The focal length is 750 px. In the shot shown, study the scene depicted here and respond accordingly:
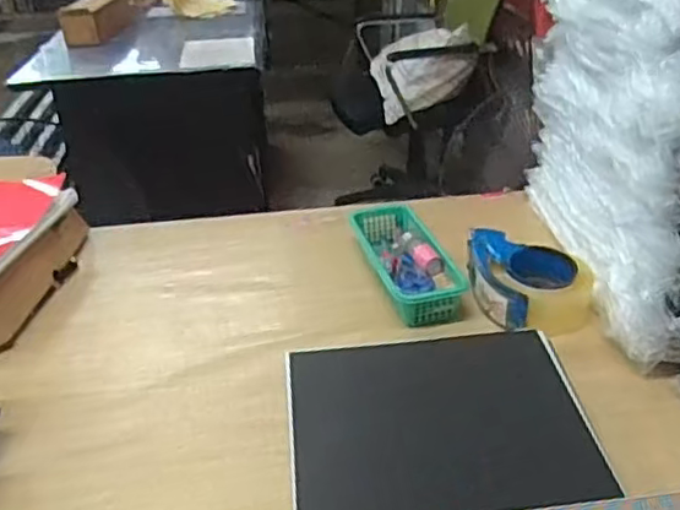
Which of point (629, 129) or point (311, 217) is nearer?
point (629, 129)

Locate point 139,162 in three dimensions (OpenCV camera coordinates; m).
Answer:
(-0.716, -0.330, 2.692)

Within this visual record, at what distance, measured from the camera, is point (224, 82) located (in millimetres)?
2635

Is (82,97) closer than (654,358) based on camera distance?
No

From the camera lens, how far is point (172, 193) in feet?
9.01

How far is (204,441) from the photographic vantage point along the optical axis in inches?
28.89

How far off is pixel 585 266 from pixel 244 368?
0.42 m

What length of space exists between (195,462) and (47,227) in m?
0.44

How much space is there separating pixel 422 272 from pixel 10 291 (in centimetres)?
49.6

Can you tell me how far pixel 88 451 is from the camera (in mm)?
724

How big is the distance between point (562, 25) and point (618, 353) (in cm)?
40.5

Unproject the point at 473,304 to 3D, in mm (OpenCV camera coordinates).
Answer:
(162, 60, 896)

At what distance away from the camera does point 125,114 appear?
8.674ft

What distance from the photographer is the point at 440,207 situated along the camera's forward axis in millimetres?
1178

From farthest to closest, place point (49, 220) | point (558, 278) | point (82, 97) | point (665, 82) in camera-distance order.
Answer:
point (82, 97) > point (49, 220) > point (558, 278) > point (665, 82)

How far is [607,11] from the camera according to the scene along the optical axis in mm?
768

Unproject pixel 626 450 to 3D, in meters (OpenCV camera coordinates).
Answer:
(0.270, 0.184, 0.693)

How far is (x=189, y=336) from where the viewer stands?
0.89 metres

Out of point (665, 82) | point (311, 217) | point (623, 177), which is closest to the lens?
point (665, 82)

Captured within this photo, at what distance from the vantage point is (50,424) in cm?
75.1

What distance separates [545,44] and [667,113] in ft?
1.33

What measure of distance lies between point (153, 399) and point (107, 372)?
7.1cm
